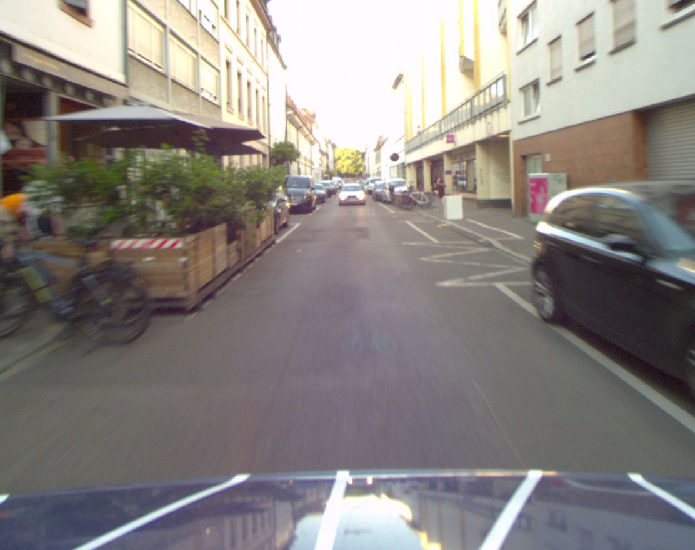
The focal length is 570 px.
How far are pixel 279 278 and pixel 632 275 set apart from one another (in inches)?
261

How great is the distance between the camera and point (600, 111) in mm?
12989

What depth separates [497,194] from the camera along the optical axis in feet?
85.4

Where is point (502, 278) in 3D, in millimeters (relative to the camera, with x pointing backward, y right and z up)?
(-9606, 2580, -3)

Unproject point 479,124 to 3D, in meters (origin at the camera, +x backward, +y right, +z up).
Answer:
(-24.78, 5.95, 6.75)

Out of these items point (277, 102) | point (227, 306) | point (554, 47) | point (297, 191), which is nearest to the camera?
point (227, 306)

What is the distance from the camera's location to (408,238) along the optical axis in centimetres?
1611

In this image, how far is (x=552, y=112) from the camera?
16.0m

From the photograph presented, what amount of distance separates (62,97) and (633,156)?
38.3ft

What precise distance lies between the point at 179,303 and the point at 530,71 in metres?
15.3

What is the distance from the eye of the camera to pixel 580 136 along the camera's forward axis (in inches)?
562

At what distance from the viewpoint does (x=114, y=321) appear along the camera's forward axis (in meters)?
5.51

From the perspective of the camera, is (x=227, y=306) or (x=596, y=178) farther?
(x=596, y=178)

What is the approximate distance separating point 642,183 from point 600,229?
8.15 metres

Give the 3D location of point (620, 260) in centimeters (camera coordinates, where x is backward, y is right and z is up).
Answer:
(-506, 241, 15)

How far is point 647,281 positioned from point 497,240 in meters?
10.6

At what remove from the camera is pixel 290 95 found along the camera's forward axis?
52982 mm

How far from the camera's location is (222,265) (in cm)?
845

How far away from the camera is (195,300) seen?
7.34 m

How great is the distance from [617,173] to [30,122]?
12175 mm

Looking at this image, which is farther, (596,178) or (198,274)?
(596,178)

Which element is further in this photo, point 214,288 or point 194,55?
point 194,55

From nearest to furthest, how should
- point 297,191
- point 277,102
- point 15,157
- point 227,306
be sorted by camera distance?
point 227,306 → point 15,157 → point 297,191 → point 277,102
